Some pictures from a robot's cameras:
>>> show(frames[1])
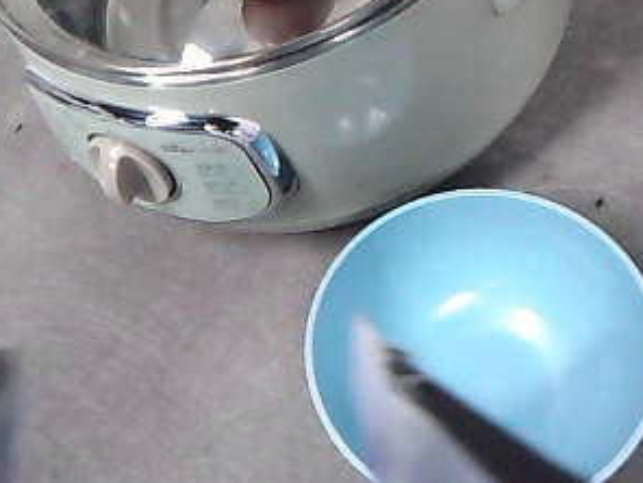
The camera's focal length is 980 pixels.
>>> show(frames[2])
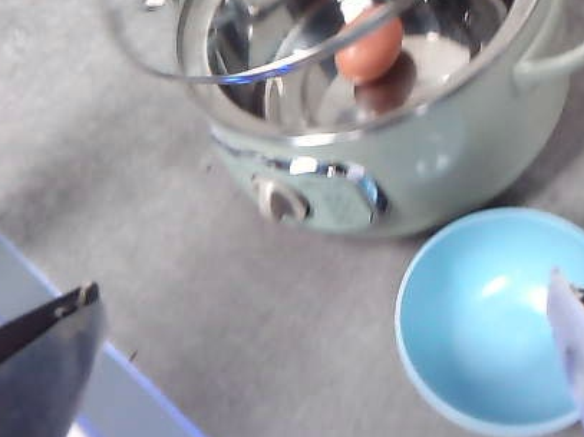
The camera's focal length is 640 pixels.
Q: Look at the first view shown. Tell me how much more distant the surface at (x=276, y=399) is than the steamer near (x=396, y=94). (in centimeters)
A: 6.9
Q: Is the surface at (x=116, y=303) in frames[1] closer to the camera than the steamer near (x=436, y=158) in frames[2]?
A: no
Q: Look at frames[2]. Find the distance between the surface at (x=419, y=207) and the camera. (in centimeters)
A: 37.2
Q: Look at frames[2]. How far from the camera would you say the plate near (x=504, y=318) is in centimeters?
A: 38.3
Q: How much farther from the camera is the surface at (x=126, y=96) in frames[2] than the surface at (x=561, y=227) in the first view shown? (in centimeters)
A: 25.8
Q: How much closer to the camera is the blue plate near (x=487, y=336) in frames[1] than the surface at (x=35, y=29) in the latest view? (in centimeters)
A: 34.5
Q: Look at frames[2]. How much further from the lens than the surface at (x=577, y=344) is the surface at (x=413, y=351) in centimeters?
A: 25.5
